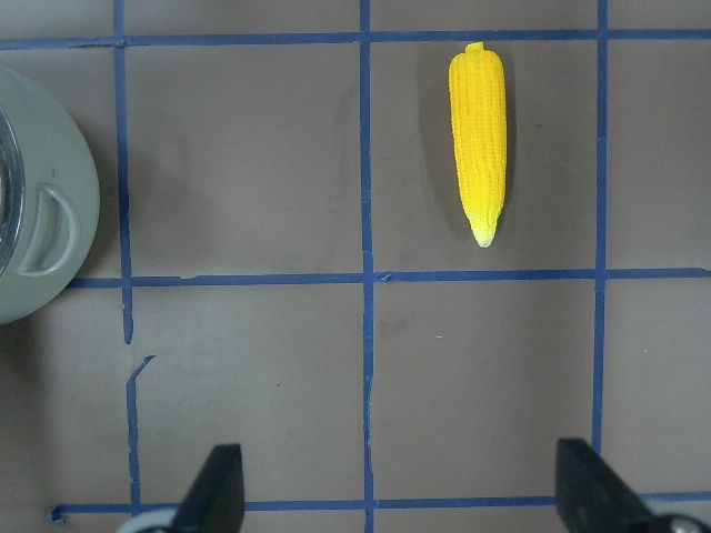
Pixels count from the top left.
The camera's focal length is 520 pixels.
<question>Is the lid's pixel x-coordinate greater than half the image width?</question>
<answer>No.</answer>
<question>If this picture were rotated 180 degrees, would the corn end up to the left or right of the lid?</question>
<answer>Left.</answer>
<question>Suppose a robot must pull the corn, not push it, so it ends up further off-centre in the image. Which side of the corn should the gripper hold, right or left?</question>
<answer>Right.</answer>
